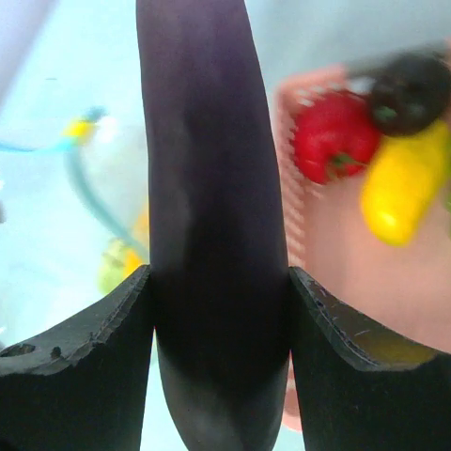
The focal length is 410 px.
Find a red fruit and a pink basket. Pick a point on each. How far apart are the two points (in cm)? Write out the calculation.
Red fruit: pixel (338, 135), depth ≈ 34.7 cm
Pink basket: pixel (401, 284), depth ≈ 35.5 cm
Gap across the image ≈ 14.1 cm
Depth gap = 35.5 - 34.7 = 0.8 cm
Total distance = sqrt(gap across the image^2 + depth gap^2) = sqrt(14.1^2 + 0.8^2) = 14.1 cm
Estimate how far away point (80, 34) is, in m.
0.639
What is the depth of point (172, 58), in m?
0.113
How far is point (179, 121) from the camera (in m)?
0.114
